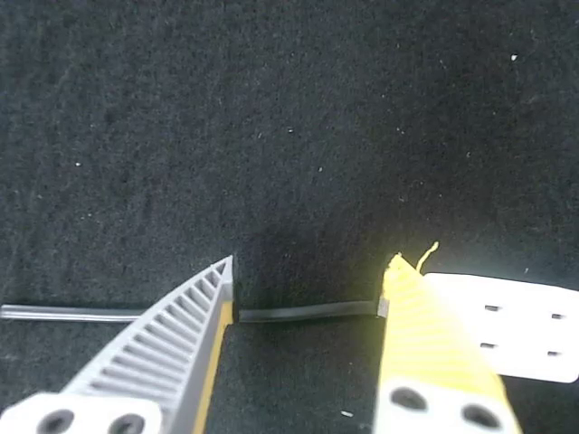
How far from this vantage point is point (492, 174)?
155 millimetres

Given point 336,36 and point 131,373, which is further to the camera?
point 336,36

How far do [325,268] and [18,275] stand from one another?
105mm

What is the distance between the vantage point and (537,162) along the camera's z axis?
0.16m

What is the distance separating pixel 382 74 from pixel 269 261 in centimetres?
8.2

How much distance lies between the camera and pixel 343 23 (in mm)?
156

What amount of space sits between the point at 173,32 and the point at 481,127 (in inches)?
4.73

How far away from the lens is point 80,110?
145 millimetres

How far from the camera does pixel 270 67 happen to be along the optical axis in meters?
0.15

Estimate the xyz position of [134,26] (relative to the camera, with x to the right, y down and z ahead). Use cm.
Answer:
(-5.2, -6.7, 15.0)

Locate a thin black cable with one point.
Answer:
(308, 313)

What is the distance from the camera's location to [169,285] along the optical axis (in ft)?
0.47

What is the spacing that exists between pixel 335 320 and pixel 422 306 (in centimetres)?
4.8

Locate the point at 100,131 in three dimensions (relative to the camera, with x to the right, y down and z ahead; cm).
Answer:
(-6.2, -2.8, 14.5)

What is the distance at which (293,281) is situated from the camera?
5.76 inches

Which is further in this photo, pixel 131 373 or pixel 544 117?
pixel 544 117

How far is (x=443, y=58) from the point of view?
0.517 ft
